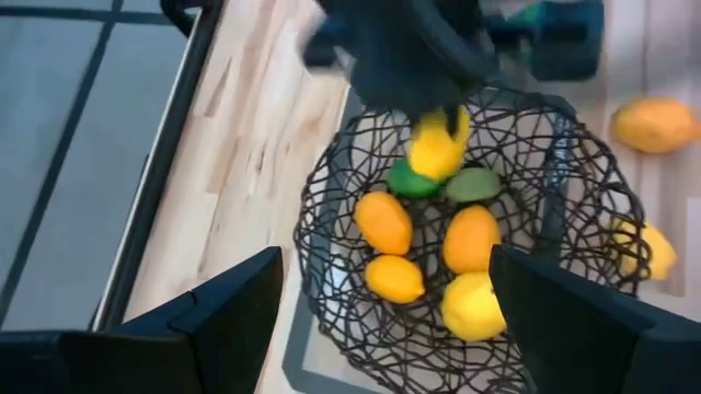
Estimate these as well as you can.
Q1. Say the depth of the spot at 544,161. Tell me briefly.
A1. Close to 17.0 inches.

Q2. What depth would a depth sensor at the camera report for the spot at 663,51? Tell me briefly.
A2. About 17.0 inches from the camera.

Q3. Distance of the spot at 309,55 from the lens? Tell me briefly.
A3. 9.7 inches.

